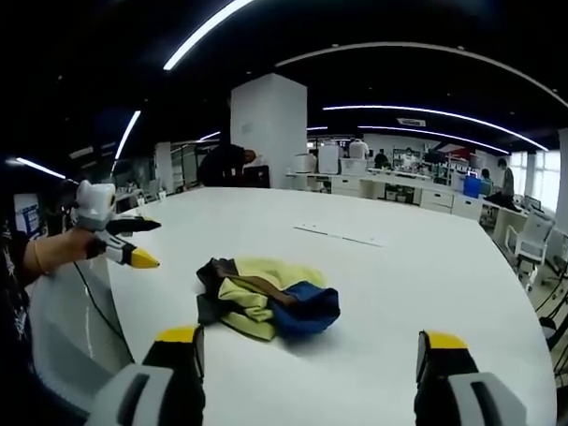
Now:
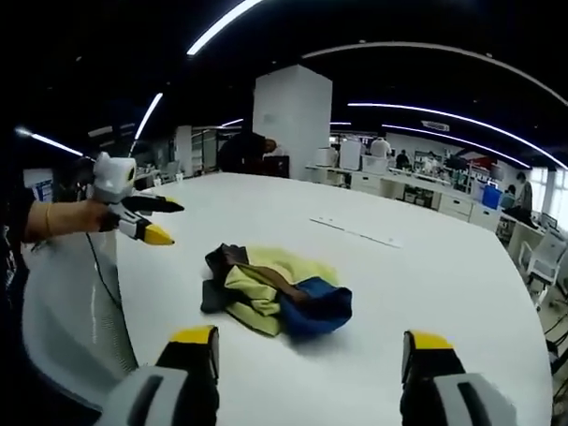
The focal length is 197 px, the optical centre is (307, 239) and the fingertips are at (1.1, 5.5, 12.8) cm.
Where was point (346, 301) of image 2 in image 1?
[333, 300]
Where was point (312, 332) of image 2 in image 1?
[301, 333]
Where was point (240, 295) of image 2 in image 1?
[233, 305]
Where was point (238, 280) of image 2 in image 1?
[230, 291]
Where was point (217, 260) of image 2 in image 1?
[208, 274]
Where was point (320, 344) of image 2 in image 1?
[313, 343]
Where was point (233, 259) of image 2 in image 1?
[223, 272]
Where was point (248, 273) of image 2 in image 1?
[239, 284]
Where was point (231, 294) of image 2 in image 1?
[225, 305]
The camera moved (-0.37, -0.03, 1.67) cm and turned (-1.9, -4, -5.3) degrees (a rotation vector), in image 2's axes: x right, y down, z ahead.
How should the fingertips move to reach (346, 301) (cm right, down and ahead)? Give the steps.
Same point in image 1: (333, 300)
Lens distortion: small
With the camera's turn undone = (333, 300) rotated by (1.9, 4, 5.3) degrees = (341, 296)
Parallax in x = 341 - 346 = -5 px, too small to triangulate
Depth by eye ~ 23.3 cm
Right of the camera ~ 4.8 cm
Down from the camera ~ 7.6 cm
Offset = (right, down, depth) - fingertips = (4.8, 7.6, 23.3) - (1.1, 5.5, 12.8) = (3.7, 2.1, 10.5) cm
Would closing now pinch that exact spot? no
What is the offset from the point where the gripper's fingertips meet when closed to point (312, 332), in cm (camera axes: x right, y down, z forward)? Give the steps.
Same point in image 1: (301, 333)
Lens distortion: small
With the camera's turn undone = (301, 333) rotated by (1.9, 4, 5.3) degrees = (307, 325)
Parallax in y = 325 - 332 = -7 px, too small to triangulate
Depth by eye ~ 21.8 cm
Right of the camera ~ 0.5 cm
Down from the camera ~ 11.2 cm
Offset = (right, down, depth) - fingertips = (0.5, 11.2, 21.8) - (1.1, 5.5, 12.8) = (-0.6, 5.7, 9.0) cm
Would closing now pinch that exact spot? no
